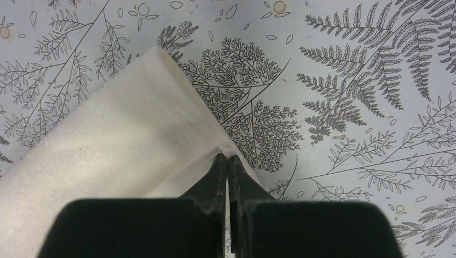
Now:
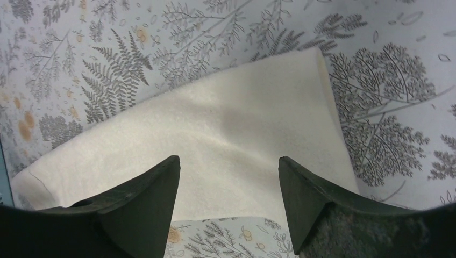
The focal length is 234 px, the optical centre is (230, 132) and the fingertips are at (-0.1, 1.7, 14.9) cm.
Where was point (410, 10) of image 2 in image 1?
[226, 5]
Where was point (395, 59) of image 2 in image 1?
[236, 51]
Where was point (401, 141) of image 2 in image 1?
[276, 120]
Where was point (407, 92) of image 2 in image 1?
[260, 76]
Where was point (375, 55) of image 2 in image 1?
[219, 52]
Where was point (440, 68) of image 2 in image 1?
[272, 46]
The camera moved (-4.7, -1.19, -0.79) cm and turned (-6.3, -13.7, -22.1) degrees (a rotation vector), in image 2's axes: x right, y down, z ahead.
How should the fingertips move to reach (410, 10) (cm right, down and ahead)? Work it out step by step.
Same point in image 1: (226, 5)
Lens distortion: small
With the camera's turn undone = (226, 5) rotated by (6.3, 13.7, 22.1) degrees = (344, -18)
Shift in x = 344 − 410 = -66 px
Pixels from centre = 344 − 230 = 114 px
Depth = (focal length × move right − pixels from centre × move ahead) ÷ shift = (234 × (-4.7) − 114 × (-0.79)) ÷ (-66) = (-1099.8 − (-90.06)) ÷ (-66) = -1009.74 ÷ (-66) = 15.3 cm
Right of the camera ≈ 11.9 cm
Down from the camera ≈ -8.1 cm
From the fingertips = (right, down, depth) − fingertips = (11.9, -8.1, 15.3) − (-0.1, 1.7, 14.9) = (12.0, -9.8, 0.4) cm
Between the fingers? no
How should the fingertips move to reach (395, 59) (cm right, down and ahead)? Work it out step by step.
Same point in image 1: (236, 51)
Lens distortion: small
With the camera's turn undone = (236, 51) rotated by (6.3, 13.7, 22.1) degrees = (333, 37)
Shift in x = 333 − 395 = -62 px
Pixels from centre = 333 − 230 = 103 px
Depth = (focal length × move right − pixels from centre × move ahead) ÷ shift = (234 × (-4.7) − 103 × (-0.79)) ÷ (-62) = (-1099.8 − (-81.37)) ÷ (-62) = -1018.43 ÷ (-62) = 16.4 cm
Right of the camera ≈ 11.7 cm
Down from the camera ≈ -5.2 cm
From the fingertips = (right, down, depth) − fingertips = (11.7, -5.2, 16.4) − (-0.1, 1.7, 14.9) = (11.8, -6.9, 1.5) cm
Between the fingers? no
